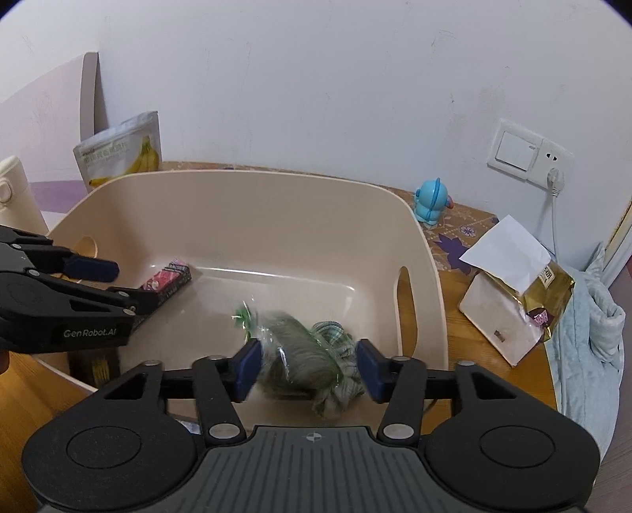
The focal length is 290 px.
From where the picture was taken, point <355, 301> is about 11.6 inches away.
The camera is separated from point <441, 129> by 15.7 inches.
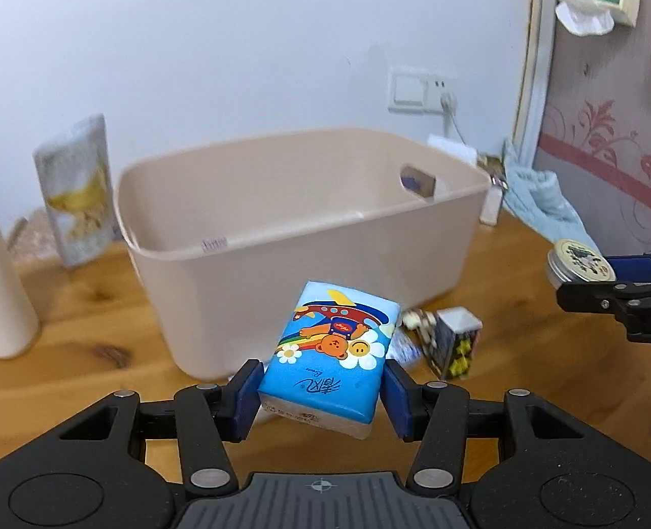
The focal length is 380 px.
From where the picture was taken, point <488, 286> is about 14.6 inches away.
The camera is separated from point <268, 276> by 8.5 inches.
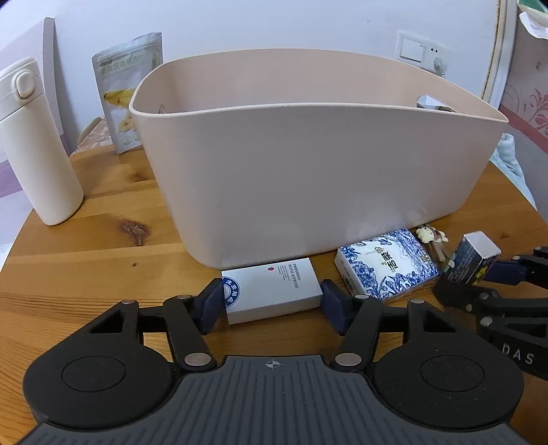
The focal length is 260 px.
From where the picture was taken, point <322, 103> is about 3.5 inches away.
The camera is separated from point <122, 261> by 7.1 inches.
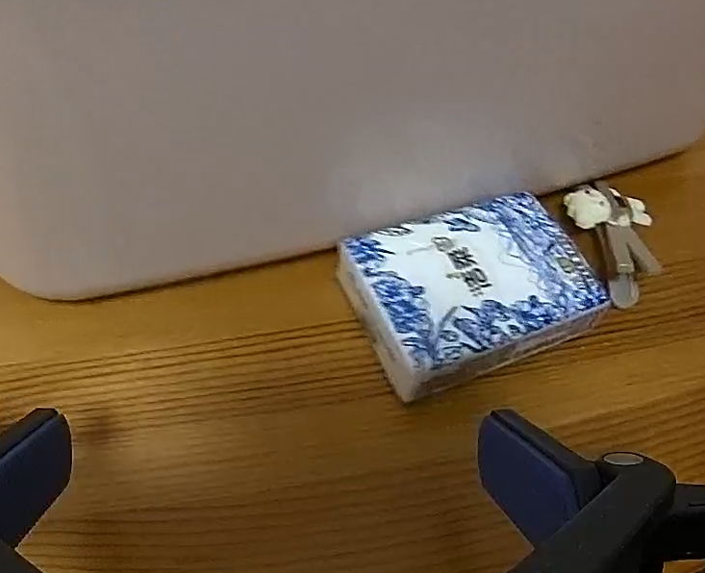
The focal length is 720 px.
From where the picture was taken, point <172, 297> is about 8.1 inches away.
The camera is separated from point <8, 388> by 7.2 inches.
